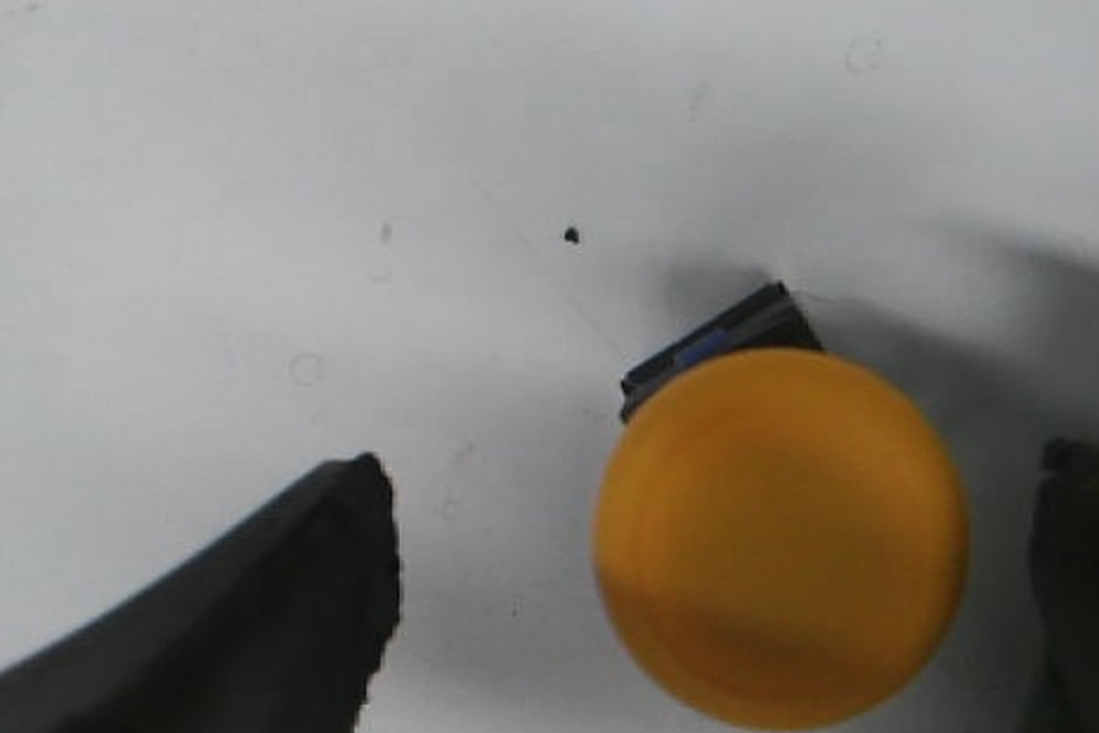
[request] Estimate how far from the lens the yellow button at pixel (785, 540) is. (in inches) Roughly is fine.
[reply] 5 in.
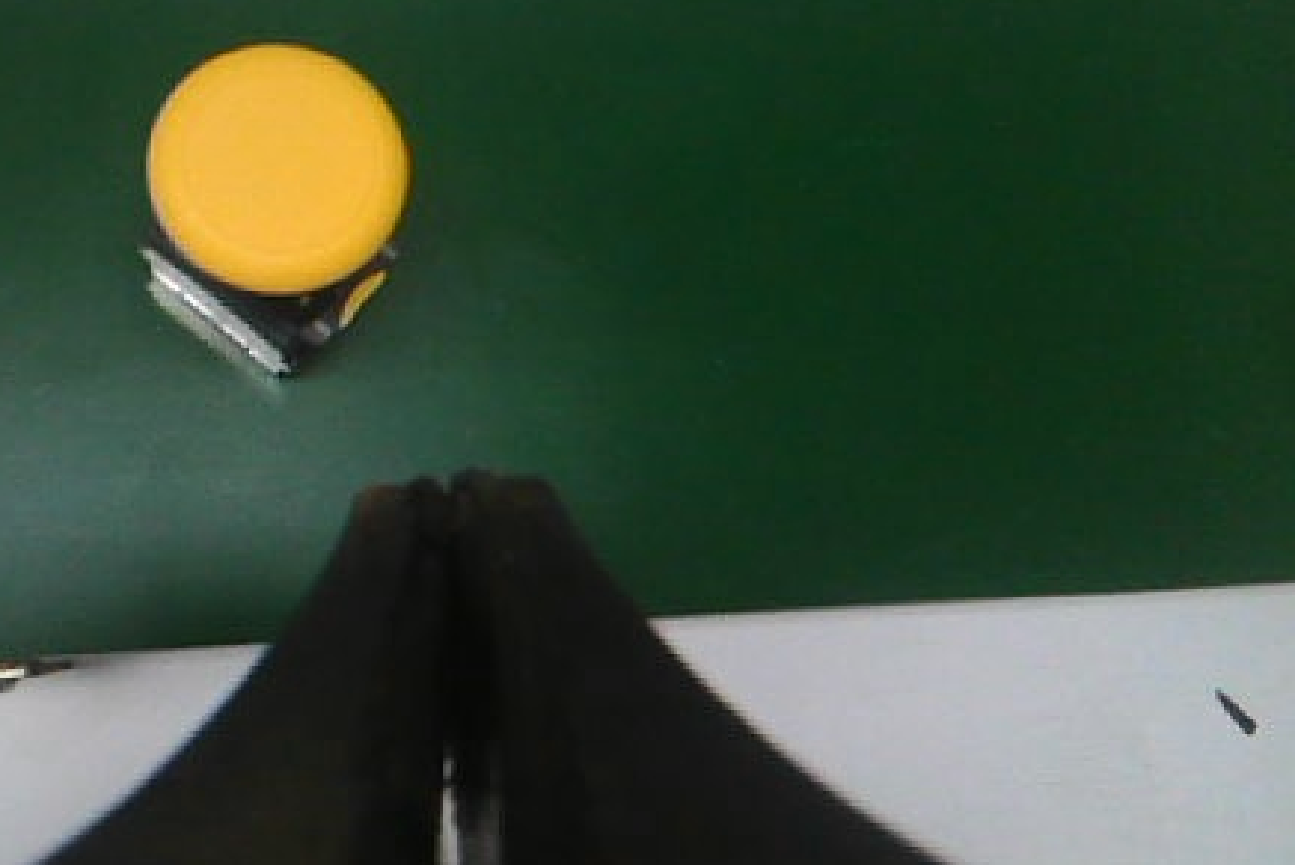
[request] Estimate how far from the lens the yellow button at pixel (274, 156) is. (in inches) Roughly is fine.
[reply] 8 in.
